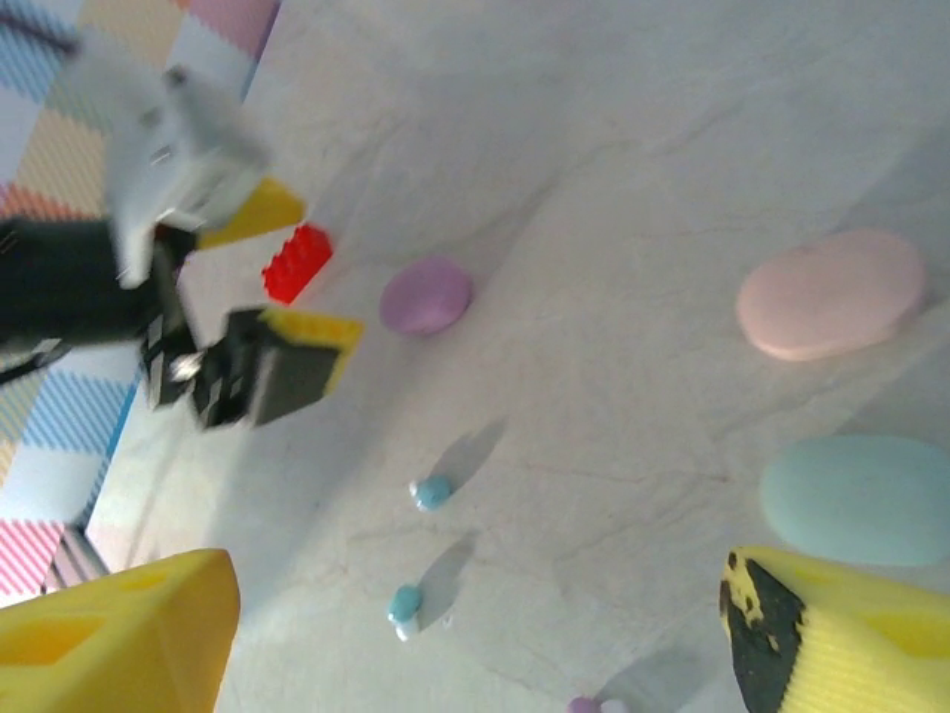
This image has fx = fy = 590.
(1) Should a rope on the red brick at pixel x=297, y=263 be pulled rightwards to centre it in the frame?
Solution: Yes
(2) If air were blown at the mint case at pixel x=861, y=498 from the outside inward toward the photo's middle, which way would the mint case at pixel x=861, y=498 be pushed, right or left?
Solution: Left
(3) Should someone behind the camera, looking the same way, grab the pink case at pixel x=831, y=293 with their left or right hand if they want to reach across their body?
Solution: Left
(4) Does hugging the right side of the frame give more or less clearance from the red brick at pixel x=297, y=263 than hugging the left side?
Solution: More
